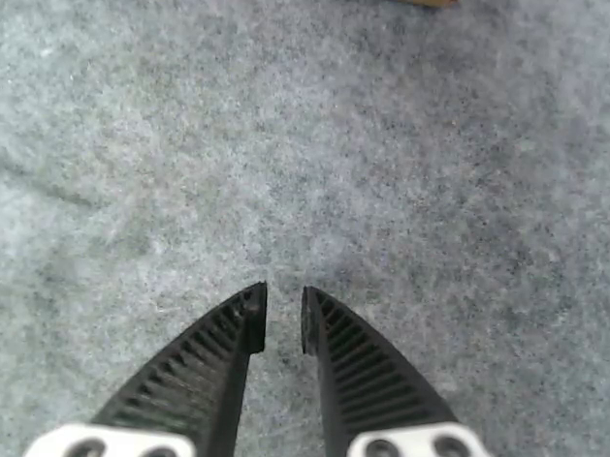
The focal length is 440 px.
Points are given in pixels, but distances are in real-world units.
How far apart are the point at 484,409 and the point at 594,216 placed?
0.079m

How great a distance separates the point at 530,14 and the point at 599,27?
29mm

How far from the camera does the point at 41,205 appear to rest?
13.8cm

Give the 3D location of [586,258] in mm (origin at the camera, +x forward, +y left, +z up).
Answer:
(154, -100, -10)

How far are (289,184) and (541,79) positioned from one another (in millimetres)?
103

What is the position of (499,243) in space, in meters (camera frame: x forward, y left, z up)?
(0.151, -0.068, -0.005)

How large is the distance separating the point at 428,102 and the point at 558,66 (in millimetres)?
54

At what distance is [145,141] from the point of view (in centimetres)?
14.4

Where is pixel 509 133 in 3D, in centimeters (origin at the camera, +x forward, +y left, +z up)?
(15.7, -7.4, 3.4)

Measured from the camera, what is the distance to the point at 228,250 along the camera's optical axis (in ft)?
0.467

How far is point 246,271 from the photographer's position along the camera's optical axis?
142 mm

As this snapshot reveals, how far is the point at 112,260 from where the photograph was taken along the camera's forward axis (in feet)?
0.453

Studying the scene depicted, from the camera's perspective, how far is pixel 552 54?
0.164m

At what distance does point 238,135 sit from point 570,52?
5.11 inches

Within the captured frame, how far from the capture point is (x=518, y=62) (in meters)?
0.162

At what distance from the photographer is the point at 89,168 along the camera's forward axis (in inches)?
5.55

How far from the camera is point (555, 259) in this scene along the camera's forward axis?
0.501 feet

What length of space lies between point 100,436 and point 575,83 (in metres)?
0.185
